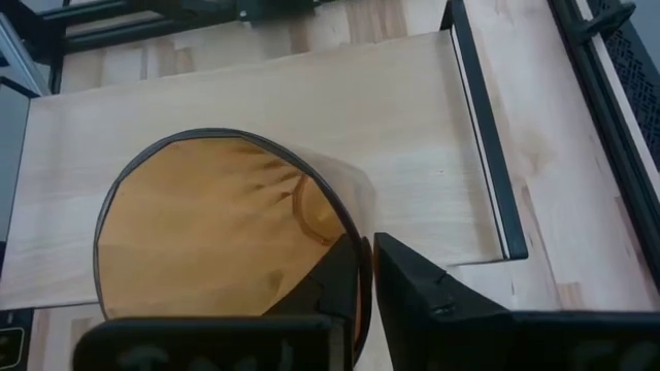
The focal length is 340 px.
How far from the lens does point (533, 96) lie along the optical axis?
0.416m

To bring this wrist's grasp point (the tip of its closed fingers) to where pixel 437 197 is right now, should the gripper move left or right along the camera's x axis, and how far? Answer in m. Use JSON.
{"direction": "right", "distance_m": 0.070}

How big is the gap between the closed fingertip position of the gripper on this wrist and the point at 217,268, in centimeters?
6.8

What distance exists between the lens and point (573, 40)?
1.367 ft

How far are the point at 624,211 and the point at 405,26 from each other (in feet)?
1.145

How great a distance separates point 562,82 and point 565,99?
23 millimetres

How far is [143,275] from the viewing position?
139 millimetres

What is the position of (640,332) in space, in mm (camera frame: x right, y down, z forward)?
(32, 15, 34)

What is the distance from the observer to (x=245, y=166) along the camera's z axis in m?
0.144

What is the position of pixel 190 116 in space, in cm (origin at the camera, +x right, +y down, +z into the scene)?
(-12.5, -6.2, 29.6)

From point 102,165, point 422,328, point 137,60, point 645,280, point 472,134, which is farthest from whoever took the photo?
point 137,60

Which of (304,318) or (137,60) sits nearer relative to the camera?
(304,318)

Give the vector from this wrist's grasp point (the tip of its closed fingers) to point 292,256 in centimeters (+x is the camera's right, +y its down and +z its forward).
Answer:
(-2.7, 1.1, 3.1)

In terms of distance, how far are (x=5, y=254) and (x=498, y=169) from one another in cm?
39.4

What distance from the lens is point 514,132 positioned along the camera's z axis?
1.335ft

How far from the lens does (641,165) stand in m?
0.369

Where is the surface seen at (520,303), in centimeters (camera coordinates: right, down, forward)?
(20.4, 12.6, 35.7)

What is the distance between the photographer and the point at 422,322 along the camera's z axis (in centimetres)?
6.6

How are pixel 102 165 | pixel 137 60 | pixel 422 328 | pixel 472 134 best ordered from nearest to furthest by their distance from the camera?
1. pixel 422 328
2. pixel 472 134
3. pixel 102 165
4. pixel 137 60

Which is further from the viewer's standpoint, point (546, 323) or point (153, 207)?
point (153, 207)

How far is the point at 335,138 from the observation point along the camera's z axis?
10.82 inches

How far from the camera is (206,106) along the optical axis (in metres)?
0.297

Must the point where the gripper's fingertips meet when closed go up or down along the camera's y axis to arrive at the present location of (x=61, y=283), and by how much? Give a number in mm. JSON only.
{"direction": "down", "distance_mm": 60}

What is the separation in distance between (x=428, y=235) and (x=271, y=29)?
394 mm

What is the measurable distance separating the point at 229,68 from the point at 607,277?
443 millimetres

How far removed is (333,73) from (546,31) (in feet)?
1.100

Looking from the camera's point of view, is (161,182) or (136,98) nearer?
(161,182)
